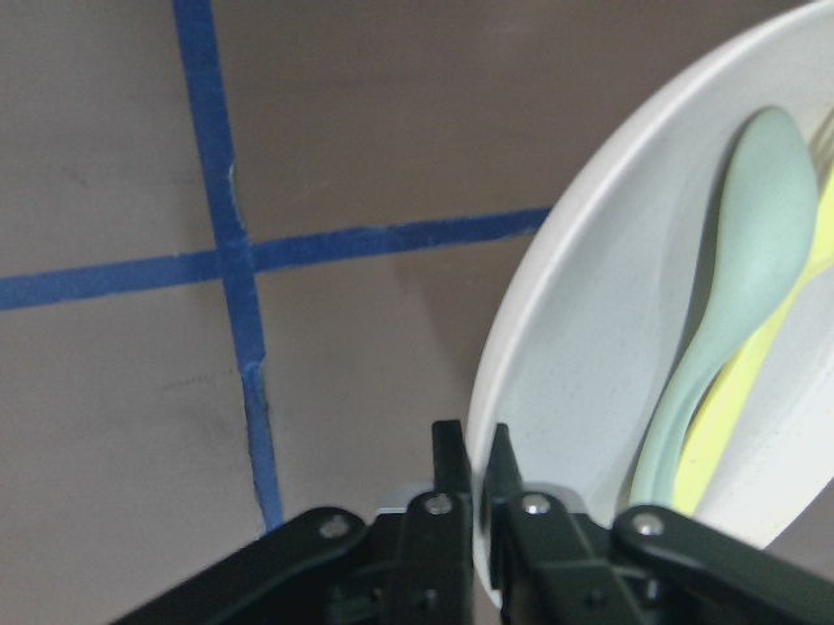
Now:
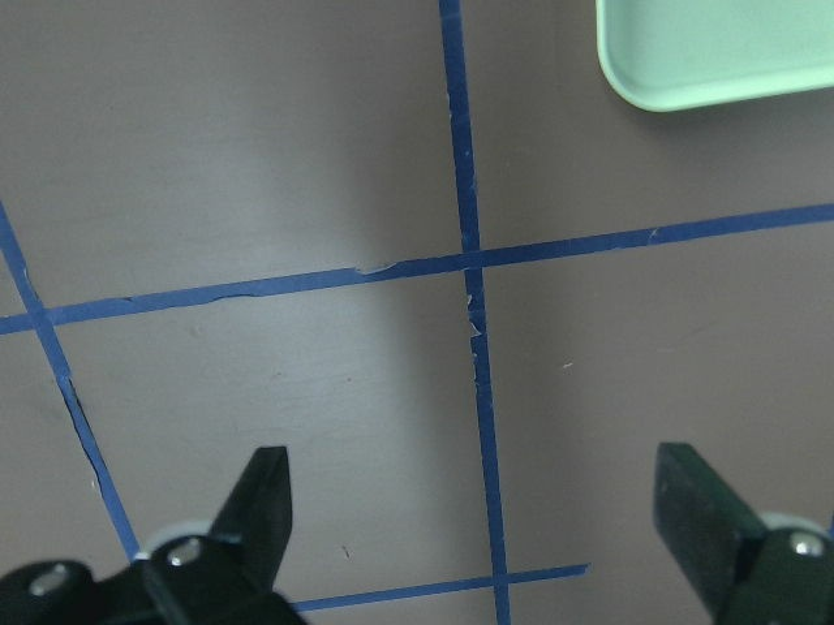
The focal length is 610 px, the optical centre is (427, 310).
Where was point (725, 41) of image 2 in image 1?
out of view
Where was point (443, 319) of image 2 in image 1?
hidden
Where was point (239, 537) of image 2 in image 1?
on the gripper
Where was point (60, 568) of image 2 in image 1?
on the gripper
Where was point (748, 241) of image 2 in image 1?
out of view
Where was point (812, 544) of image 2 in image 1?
on the gripper
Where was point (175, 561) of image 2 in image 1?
on the gripper
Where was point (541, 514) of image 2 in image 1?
hidden
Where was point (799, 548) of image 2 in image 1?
on the gripper
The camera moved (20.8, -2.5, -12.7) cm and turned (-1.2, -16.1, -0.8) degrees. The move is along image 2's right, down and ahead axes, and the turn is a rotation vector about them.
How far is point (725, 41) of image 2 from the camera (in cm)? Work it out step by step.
In image 1: out of view, so can't triangulate
Depth ≈ 29.7 cm
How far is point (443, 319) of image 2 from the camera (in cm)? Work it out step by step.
In image 1: hidden, so can't triangulate
Depth ≈ 34.6 cm
